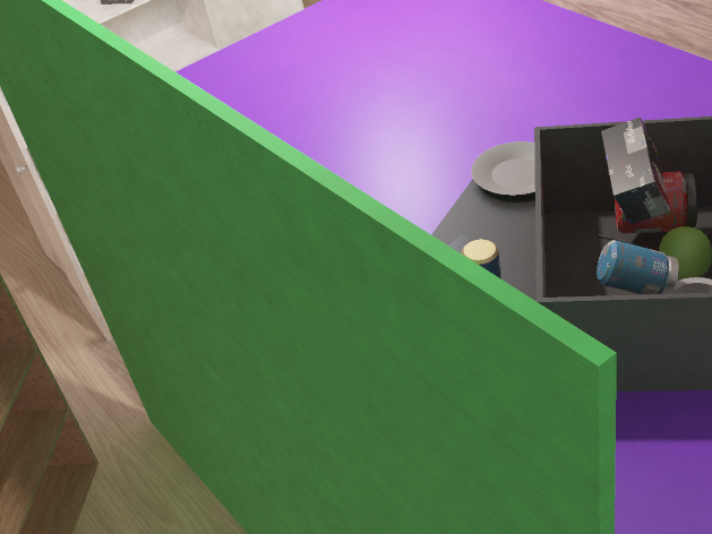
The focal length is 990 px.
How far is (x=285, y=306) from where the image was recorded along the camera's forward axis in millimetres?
1268

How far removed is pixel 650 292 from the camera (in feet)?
4.44

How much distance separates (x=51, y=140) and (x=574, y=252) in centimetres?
101.0

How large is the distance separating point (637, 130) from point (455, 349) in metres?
0.64

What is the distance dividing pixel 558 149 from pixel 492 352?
29.78 inches

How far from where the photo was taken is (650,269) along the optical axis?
133.9 cm

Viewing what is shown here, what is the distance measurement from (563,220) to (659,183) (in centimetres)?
25.4

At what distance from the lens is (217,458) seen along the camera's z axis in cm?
218.1

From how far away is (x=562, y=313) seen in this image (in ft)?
4.11

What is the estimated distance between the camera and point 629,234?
156.7 centimetres

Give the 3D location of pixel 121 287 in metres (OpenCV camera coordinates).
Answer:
(-0.490, 0.044, 2.073)

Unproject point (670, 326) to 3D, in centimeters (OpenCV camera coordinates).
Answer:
(39.7, 7.5, 124.3)

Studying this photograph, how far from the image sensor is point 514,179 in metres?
1.73

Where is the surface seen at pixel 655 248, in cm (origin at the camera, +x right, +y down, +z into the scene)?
(46.7, -2.9, 153.3)

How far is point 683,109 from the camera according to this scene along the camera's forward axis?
5.942 feet

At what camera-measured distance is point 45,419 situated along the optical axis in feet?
8.02
